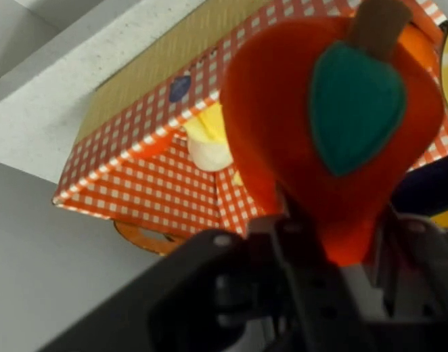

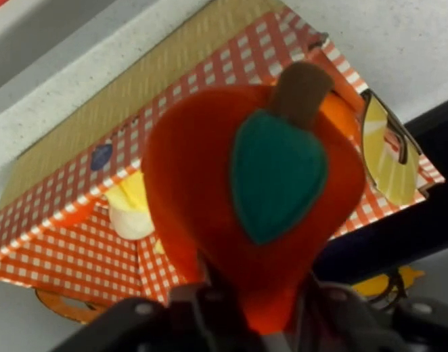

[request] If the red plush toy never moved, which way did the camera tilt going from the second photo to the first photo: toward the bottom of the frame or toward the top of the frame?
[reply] toward the bottom of the frame
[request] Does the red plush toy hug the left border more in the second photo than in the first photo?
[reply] yes
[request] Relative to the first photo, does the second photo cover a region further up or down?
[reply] up
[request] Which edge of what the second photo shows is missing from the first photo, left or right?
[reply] right
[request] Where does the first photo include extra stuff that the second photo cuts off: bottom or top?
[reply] bottom
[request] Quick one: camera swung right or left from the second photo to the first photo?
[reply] left
